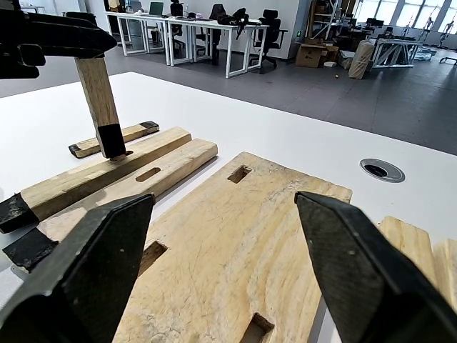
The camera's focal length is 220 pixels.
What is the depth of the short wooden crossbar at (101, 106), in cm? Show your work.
Physical size ≈ 2.6 cm
Endpoints: (89, 110), (114, 103)
Size in pixels = √((114 - 89)² + (110 - 103)²) = 26 px
Depth = focal length × physical size / size in pixels = 220 × 2.6 / 26 = 22.0 cm
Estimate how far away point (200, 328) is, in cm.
12.6
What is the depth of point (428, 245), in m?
0.189
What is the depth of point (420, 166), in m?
0.331
